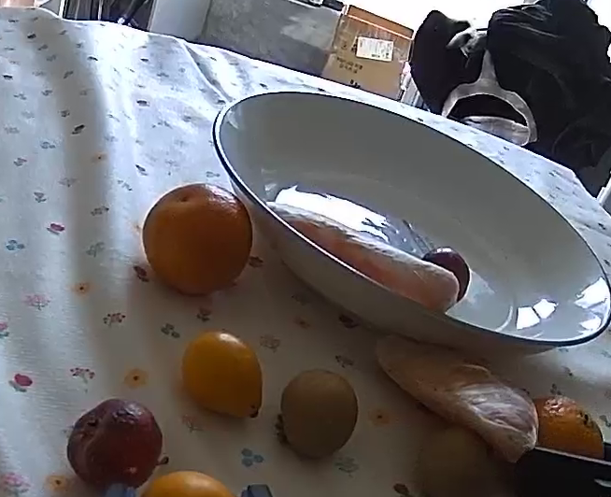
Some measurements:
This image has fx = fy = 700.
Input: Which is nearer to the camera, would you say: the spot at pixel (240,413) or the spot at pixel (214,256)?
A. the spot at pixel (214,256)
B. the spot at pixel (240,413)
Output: B. the spot at pixel (240,413)
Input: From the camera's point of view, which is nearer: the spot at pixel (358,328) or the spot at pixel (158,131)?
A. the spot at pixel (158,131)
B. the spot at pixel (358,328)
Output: B. the spot at pixel (358,328)
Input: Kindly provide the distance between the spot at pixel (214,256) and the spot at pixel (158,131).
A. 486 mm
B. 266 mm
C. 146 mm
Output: C. 146 mm
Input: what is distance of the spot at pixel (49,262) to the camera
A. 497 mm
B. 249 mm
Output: B. 249 mm
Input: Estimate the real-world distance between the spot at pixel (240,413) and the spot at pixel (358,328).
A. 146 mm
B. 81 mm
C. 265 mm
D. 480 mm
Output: B. 81 mm
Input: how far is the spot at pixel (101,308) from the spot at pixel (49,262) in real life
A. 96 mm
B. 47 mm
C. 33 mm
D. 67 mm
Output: C. 33 mm
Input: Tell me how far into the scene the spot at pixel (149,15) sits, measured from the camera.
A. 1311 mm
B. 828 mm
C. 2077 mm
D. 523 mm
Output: C. 2077 mm
